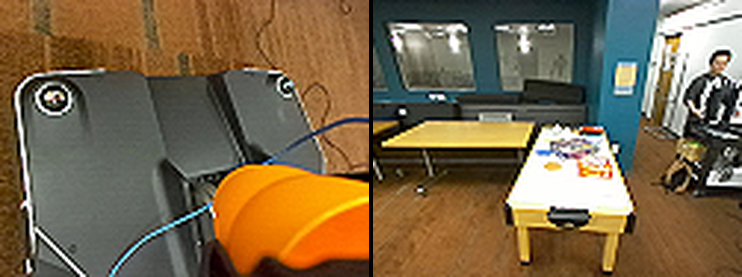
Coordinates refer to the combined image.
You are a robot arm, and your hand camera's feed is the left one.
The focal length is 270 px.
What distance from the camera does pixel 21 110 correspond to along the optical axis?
41.0 centimetres

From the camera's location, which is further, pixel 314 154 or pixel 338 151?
pixel 338 151

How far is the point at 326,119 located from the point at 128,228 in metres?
1.10

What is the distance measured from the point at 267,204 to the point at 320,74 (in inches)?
51.09

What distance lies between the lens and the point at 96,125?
0.45 m

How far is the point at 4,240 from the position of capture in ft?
1.92

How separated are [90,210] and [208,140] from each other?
0.29 meters

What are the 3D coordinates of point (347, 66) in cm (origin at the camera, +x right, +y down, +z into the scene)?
(83.5, -37.3, 139.2)

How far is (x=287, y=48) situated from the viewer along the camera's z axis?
1.20 meters

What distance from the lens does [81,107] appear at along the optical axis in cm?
44.9

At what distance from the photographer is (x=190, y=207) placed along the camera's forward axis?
0.43 meters

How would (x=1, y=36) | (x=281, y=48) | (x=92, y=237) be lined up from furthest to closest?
(x=281, y=48)
(x=1, y=36)
(x=92, y=237)

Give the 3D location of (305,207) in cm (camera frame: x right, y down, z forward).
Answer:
(6.5, 3.7, 14.4)

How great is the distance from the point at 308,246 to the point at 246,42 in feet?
3.40

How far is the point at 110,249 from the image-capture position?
1.307 feet

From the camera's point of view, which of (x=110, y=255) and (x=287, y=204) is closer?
(x=287, y=204)

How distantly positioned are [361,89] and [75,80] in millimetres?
1469

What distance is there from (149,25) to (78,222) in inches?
27.75

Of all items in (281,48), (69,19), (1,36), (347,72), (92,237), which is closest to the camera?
(92,237)

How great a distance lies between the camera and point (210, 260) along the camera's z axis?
12.4 centimetres

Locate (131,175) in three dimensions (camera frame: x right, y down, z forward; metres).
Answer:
(-0.089, 0.062, 0.446)

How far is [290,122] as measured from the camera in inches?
26.67

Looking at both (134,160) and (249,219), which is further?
(134,160)
